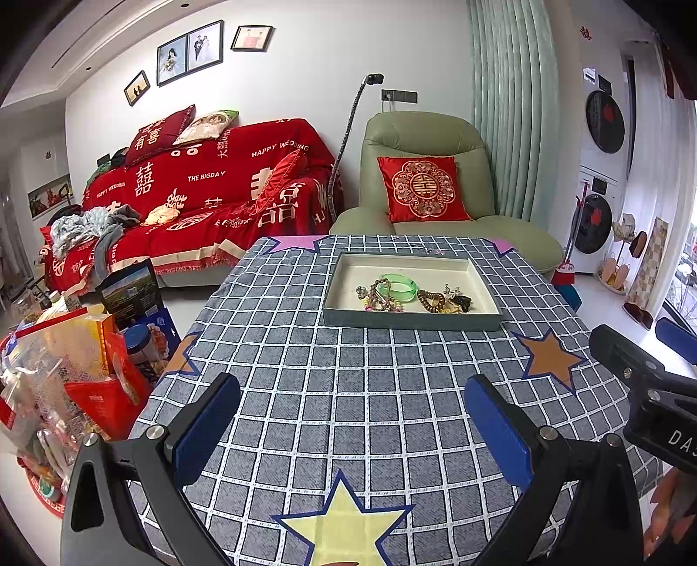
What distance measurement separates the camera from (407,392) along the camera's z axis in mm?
316

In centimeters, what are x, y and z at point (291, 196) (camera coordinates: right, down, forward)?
(-24.6, -41.7, 103.3)

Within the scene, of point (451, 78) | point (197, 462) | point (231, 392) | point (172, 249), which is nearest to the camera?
point (197, 462)

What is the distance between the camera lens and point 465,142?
1.27 metres

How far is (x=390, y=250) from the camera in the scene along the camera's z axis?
0.66 m

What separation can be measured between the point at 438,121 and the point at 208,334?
1.55m

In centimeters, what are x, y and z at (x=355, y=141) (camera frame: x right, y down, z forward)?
(2.7, -109.9, 166.6)

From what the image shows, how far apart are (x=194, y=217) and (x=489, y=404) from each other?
1.67 meters

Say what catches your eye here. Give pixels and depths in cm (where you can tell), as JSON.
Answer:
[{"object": "small dark clip", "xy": [462, 301], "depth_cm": 44.7}, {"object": "brown beaded bracelet", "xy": [432, 301]}, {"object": "shallow grey-green tray", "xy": [412, 321], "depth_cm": 40.3}, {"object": "green bangle", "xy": [399, 285]}, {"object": "worktop", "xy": [349, 392], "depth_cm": 32.0}]

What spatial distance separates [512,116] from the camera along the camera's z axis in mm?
1013

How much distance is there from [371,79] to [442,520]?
3.975ft

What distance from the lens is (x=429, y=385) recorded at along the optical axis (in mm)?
322

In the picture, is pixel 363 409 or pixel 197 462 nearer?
pixel 197 462

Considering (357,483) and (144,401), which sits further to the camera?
(144,401)

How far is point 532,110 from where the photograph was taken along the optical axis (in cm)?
85.3

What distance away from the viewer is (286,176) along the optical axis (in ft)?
3.81

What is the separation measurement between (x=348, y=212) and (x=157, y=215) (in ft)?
4.42

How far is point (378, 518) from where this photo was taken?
189 mm
